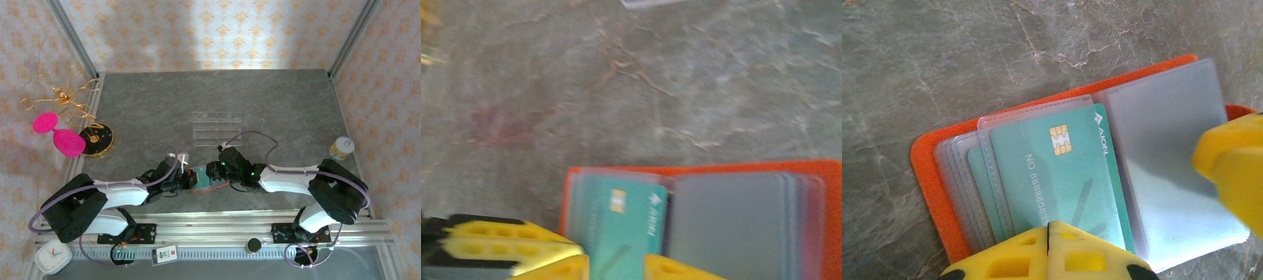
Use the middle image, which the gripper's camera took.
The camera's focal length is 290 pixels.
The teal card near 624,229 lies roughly 46 millimeters from the fingertips.
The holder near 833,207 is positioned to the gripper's right.
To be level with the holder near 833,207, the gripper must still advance 15 millimeters.
